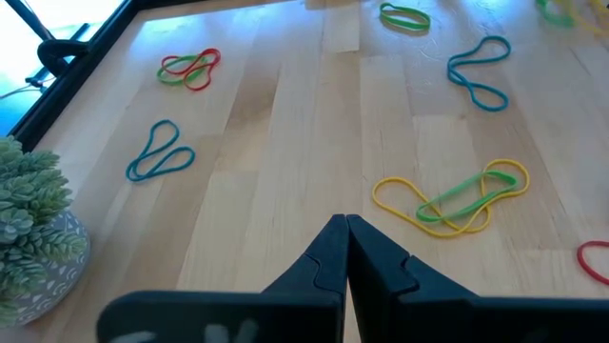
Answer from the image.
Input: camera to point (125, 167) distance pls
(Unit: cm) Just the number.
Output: 31.5
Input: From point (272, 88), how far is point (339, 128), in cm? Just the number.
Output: 10.3
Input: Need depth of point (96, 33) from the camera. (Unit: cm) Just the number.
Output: 46.4
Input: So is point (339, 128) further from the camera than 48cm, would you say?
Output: No
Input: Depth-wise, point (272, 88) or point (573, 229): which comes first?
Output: point (573, 229)
